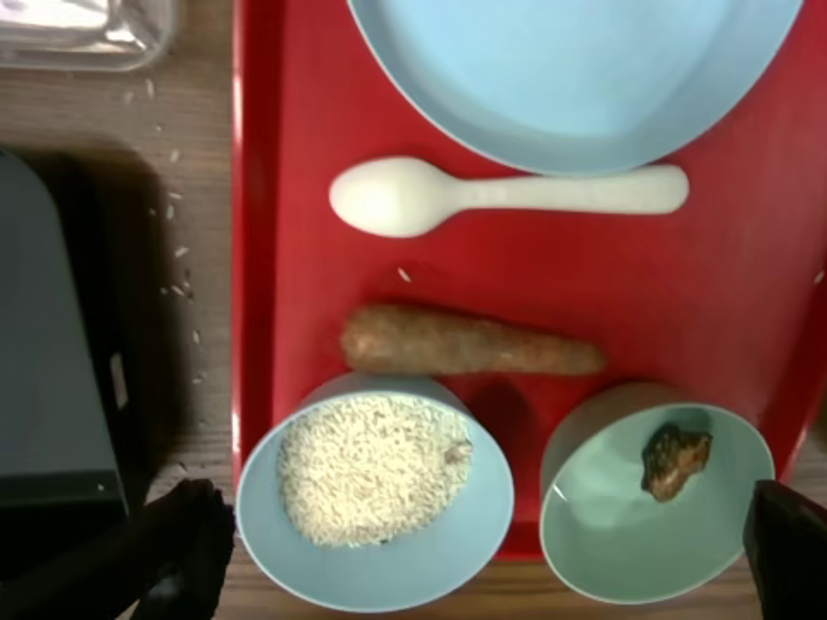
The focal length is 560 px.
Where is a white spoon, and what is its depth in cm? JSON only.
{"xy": [397, 197], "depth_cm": 23.5}
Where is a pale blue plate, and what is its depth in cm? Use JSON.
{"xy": [574, 86], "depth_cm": 23.5}
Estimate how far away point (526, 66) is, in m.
0.229
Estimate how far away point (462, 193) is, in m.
0.241
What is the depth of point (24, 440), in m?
0.258
